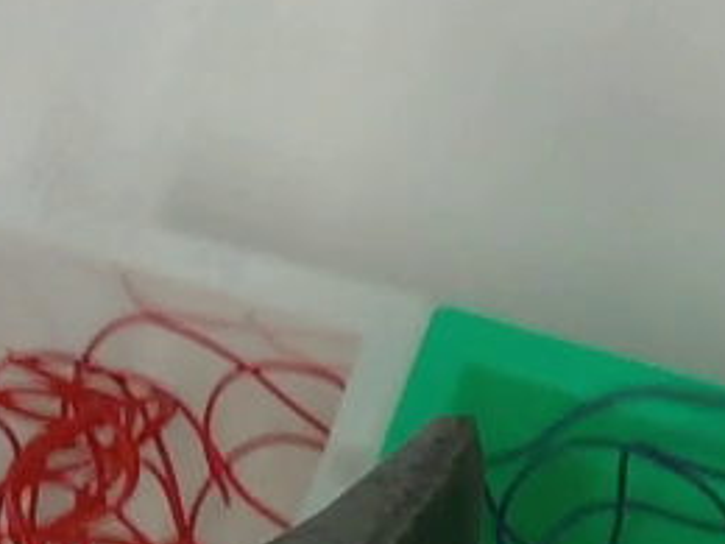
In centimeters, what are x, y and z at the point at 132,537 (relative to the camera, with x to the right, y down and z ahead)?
(-5.1, 6.1, 29.7)

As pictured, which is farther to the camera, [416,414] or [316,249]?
[316,249]

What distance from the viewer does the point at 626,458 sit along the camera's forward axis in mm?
260

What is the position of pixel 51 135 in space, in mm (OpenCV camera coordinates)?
(-84, -38, 371)

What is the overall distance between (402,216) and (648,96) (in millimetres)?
74

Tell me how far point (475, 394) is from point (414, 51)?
0.144 meters

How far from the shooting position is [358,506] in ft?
0.368

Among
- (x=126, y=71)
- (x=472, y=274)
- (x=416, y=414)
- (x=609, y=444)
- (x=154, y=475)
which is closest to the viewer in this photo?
(x=416, y=414)

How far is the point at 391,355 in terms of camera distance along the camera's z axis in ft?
0.774

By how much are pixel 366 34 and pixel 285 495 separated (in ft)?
0.435

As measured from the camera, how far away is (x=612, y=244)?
313 mm

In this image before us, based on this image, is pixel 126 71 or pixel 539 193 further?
pixel 126 71

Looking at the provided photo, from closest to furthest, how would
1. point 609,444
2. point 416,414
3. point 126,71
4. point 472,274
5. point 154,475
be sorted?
1. point 416,414
2. point 609,444
3. point 154,475
4. point 472,274
5. point 126,71

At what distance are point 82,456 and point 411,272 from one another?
0.302ft

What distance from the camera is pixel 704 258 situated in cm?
30.4

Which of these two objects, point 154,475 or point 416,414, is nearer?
point 416,414

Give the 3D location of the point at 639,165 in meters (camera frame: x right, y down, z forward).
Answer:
(0.074, -0.029, 0.318)

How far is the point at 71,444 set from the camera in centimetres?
28.9

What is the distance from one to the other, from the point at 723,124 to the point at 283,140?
12.2 cm

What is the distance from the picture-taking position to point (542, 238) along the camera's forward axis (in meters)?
0.319

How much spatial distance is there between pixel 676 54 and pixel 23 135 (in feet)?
0.611

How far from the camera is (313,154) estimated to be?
0.346m

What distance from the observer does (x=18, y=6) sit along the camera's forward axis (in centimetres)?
38.9
